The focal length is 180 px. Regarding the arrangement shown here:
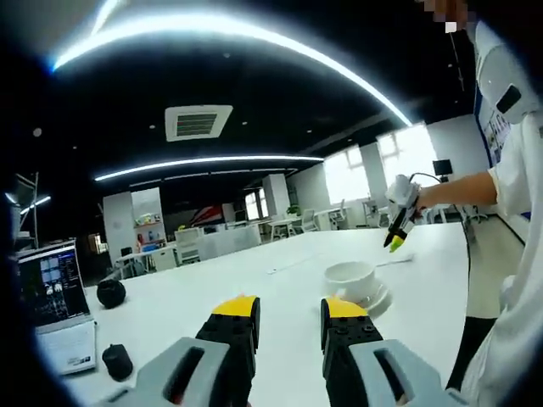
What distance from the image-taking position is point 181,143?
2.66 m

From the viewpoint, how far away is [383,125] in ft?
11.93

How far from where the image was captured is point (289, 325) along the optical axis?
28.2cm

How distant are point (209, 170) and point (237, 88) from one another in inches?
129.88

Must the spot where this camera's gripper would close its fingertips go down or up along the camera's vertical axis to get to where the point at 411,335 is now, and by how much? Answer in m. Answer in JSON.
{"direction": "down", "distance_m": 0.114}

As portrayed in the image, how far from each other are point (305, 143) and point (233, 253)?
389.0 cm

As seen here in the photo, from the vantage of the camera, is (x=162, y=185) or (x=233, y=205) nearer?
(x=162, y=185)

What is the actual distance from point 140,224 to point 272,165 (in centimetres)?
431.4

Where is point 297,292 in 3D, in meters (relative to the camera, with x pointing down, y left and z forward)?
(0.185, -0.029, 0.413)

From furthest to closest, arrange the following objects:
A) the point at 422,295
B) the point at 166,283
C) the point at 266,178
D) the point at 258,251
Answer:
1. the point at 266,178
2. the point at 258,251
3. the point at 166,283
4. the point at 422,295

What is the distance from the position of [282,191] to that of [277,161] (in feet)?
4.41

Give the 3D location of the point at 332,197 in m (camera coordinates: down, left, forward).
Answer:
(-0.689, -1.565, 5.888)

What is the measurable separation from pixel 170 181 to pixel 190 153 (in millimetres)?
1938

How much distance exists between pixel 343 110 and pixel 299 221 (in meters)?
2.71

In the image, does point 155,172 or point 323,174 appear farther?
point 323,174

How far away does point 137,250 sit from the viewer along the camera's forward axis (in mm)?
2572

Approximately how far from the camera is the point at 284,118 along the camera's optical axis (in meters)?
2.86

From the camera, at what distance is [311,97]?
235.8cm

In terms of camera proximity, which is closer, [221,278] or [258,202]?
[221,278]

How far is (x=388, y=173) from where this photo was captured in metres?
4.19

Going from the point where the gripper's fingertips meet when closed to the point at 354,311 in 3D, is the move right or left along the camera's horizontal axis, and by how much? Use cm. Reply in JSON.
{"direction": "right", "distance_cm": 4.0}

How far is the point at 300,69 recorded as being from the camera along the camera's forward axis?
167.5cm

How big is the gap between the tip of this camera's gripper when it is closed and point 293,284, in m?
0.38

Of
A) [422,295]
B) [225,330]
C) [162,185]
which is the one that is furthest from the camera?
[162,185]

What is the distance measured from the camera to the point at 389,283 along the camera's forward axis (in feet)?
1.10

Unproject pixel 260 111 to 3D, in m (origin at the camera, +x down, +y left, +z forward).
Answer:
(-1.695, 0.410, 2.485)

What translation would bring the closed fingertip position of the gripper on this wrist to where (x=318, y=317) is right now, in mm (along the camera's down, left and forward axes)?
(133, -63, 166)
